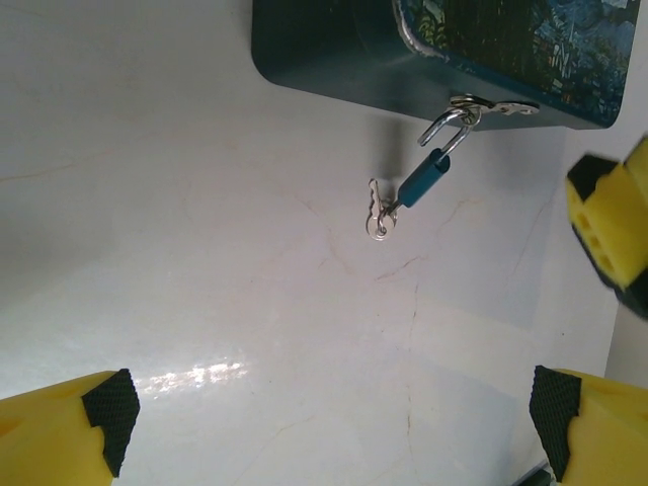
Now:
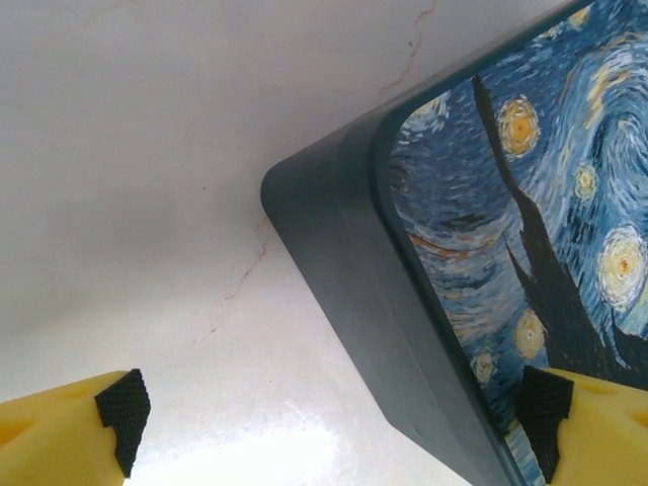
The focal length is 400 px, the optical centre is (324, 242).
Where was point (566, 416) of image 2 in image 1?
on the gripper
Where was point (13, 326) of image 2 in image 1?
out of view
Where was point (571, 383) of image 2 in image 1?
on the gripper
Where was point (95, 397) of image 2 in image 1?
on the gripper
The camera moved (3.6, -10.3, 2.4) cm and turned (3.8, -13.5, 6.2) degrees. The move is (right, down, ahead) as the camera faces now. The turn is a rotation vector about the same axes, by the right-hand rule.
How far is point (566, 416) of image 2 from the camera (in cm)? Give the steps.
In image 1: it moves with the camera, so can't triangulate
Depth by eye ≈ 7.7 cm
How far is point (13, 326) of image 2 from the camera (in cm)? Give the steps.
In image 1: out of view, so can't triangulate
Depth by eye ≈ 10.9 cm
